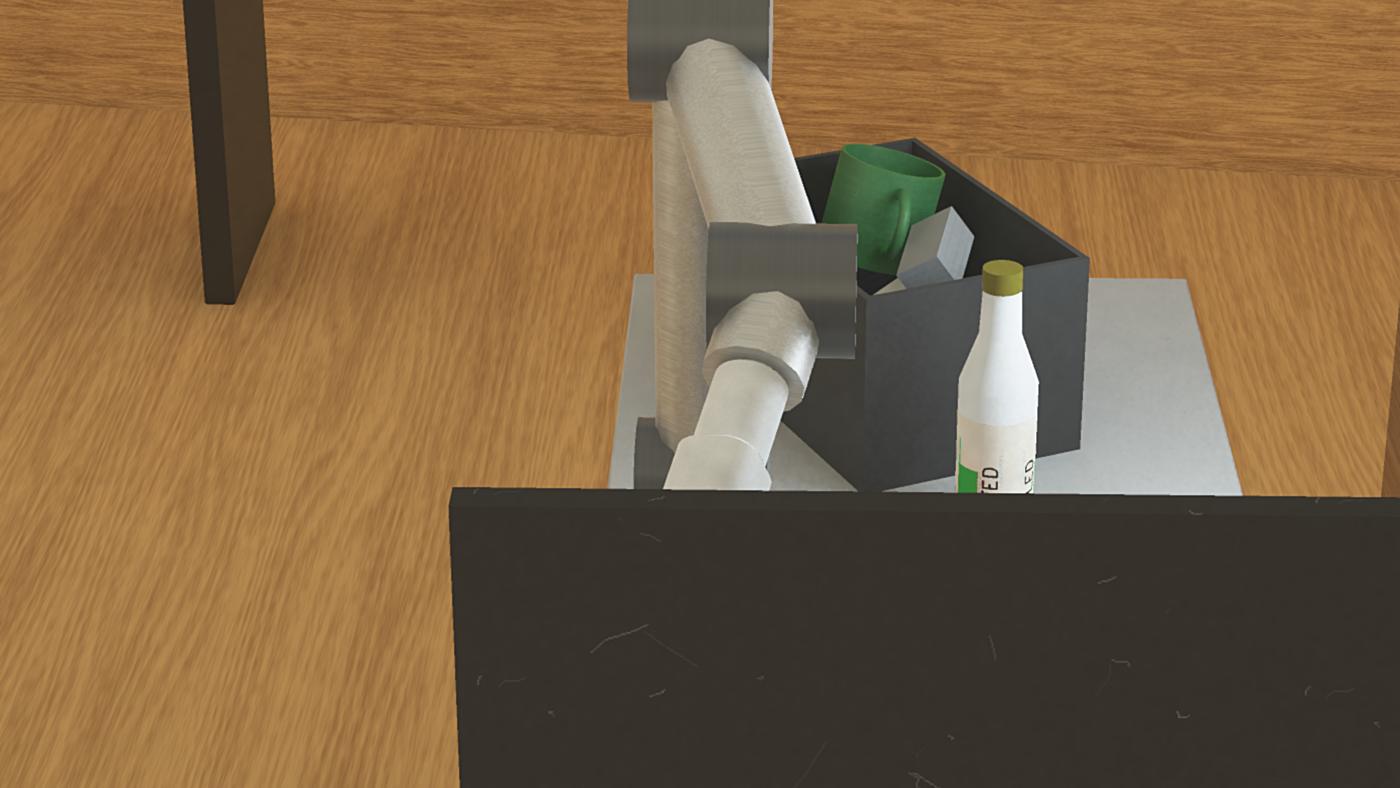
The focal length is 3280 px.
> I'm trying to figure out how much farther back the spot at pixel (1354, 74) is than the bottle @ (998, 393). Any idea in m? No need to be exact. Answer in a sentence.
That's about 3.0 m.
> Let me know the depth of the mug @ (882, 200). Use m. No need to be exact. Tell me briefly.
Depth: 2.7 m.
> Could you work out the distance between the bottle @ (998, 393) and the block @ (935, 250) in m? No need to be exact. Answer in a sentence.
That's roughly 0.2 m.
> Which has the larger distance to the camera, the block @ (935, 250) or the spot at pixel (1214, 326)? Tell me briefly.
The spot at pixel (1214, 326), by depth.
